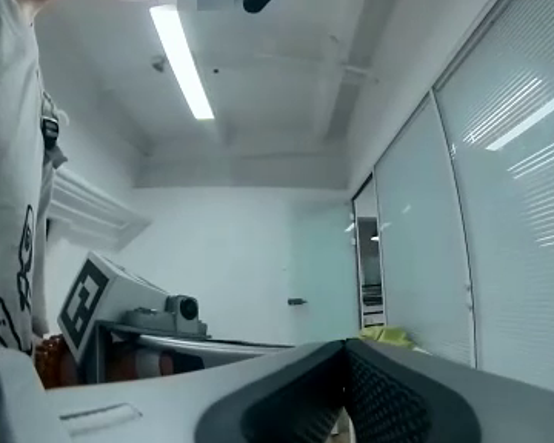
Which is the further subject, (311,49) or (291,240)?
(291,240)

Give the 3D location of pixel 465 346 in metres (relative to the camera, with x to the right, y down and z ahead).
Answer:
(0.885, 0.637, 0.795)

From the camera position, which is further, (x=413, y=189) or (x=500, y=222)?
(x=413, y=189)

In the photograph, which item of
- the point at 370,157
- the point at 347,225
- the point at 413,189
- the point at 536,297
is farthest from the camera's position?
the point at 347,225

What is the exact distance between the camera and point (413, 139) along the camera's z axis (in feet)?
4.524

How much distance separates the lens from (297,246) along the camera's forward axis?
297.1cm

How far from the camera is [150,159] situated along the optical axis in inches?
137.83

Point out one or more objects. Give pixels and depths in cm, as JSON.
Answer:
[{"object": "long ceiling strip light", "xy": [180, 59], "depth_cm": 156.2}]

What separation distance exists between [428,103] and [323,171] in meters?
2.068

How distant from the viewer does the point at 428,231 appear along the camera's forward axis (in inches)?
47.08

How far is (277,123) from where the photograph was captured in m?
3.245

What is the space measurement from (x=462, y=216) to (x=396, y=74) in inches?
55.30

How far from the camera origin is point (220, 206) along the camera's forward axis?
320.4 centimetres

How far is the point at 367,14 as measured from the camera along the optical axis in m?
1.611

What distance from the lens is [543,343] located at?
1.277ft

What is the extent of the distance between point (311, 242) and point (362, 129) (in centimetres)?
152.8

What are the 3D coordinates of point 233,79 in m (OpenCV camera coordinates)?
(-0.572, -1.610, 2.536)

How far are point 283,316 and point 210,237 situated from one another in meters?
1.368
